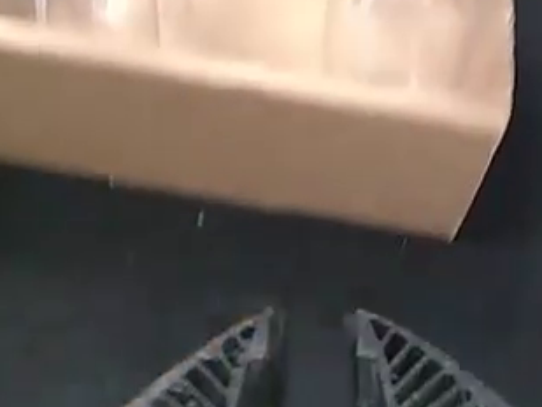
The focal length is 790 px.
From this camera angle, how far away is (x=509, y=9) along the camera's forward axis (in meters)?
0.198

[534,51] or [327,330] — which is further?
[534,51]

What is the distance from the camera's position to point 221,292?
210 mm

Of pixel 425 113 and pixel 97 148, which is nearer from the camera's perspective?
pixel 425 113

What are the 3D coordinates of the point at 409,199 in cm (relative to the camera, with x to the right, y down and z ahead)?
(3.9, -0.1, 22.5)

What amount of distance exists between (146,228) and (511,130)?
11.4 centimetres

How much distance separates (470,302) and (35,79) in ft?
0.416

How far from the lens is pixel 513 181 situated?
0.760 ft

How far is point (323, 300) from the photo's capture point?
0.209 metres

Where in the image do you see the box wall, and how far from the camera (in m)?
(200, 132), 0.219 m

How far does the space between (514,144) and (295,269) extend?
0.081m

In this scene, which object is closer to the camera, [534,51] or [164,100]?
[164,100]

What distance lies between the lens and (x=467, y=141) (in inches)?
7.92

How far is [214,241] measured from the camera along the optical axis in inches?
8.60

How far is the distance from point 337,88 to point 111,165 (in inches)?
2.98

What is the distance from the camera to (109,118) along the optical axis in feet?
0.721

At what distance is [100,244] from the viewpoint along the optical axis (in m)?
0.217

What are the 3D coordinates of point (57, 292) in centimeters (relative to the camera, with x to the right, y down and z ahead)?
(-5.3, 2.2, 20.9)
